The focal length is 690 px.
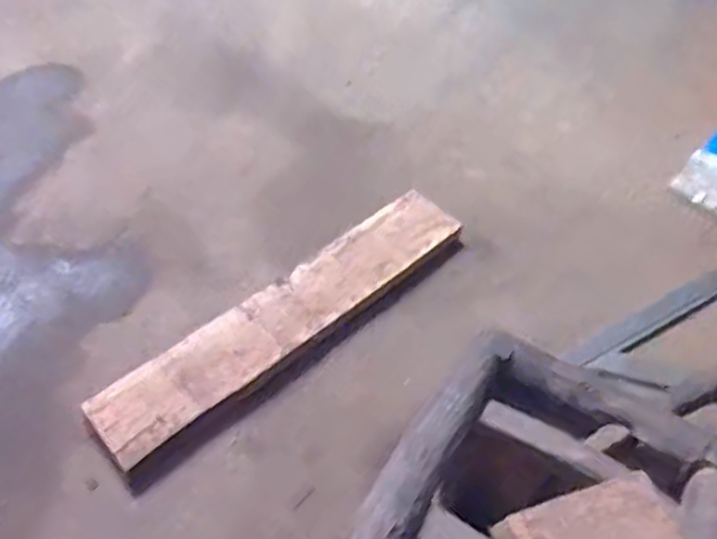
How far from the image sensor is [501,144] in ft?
4.499

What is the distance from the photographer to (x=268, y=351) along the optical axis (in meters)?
0.984

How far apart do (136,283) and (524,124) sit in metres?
0.838

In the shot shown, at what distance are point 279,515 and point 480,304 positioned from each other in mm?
458

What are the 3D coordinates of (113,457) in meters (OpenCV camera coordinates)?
(-0.317, 0.243, 0.890)

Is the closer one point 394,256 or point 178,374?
point 178,374

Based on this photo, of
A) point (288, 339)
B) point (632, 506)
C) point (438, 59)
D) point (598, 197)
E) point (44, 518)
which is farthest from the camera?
point (438, 59)

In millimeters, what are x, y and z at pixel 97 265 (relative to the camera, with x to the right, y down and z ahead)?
(-443, -7, 1169)

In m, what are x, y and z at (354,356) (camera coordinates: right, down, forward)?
(-0.006, 0.131, 1.036)

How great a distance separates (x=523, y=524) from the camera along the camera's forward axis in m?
0.475

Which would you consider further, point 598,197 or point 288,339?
point 598,197

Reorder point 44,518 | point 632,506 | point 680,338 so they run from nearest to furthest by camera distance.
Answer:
1. point 632,506
2. point 44,518
3. point 680,338

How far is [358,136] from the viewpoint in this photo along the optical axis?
139.1cm

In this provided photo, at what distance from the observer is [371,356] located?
1.043m

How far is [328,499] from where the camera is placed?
88.0cm

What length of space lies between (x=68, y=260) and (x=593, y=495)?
939 millimetres

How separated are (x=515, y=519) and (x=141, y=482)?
0.580m

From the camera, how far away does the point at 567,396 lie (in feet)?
2.064

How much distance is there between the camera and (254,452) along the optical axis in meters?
0.924

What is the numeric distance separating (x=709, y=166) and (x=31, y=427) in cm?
127.3

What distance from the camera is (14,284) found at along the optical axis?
1.090m

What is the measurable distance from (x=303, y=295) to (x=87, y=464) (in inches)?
15.11

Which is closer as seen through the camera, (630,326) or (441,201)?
(630,326)
